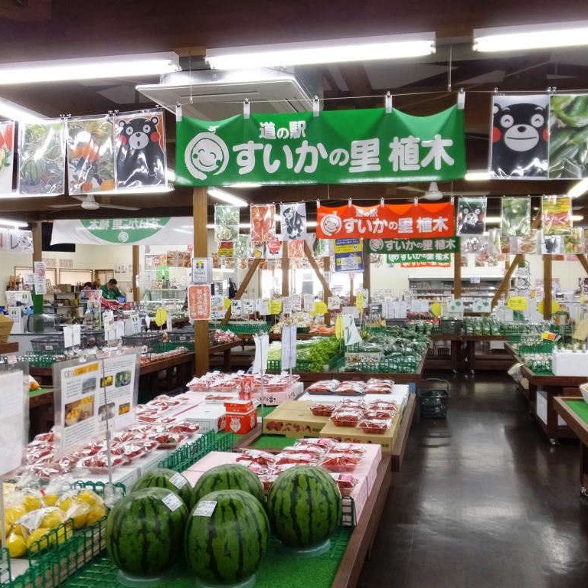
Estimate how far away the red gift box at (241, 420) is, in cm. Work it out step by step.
Edge pixels: (224, 421), (257, 421)
Real size ≈ 22.0 cm
Size in the image = 257 − 224 = 33 px
Focal length ≈ 500 px
Depth = focal length × real size ÷ size in the image = 500 × 22.0 ÷ 33 = 333.3 cm
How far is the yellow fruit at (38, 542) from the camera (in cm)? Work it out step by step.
Edge pixels: (37, 528), (37, 552)
Real size ≈ 8.2 cm
Size in the image = 552 − 528 = 24 px
Depth = focal length × real size ÷ size in the image = 500 × 8.2 ÷ 24 = 170.8 cm
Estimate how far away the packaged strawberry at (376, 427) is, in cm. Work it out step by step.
Edge pixels: (357, 425), (390, 425)
Real size ≈ 20.5 cm
Size in the image = 390 − 357 = 33 px
Depth = focal length × real size ÷ size in the image = 500 × 20.5 ÷ 33 = 310.6 cm
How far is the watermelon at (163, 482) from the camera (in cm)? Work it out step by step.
Edge pixels: (133, 485), (191, 503)
Real size ≈ 23.9 cm
Size in the image = √((191 − 133)² + (503 − 485)²) = 61 px
Depth = focal length × real size ÷ size in the image = 500 × 23.9 ÷ 61 = 195.9 cm
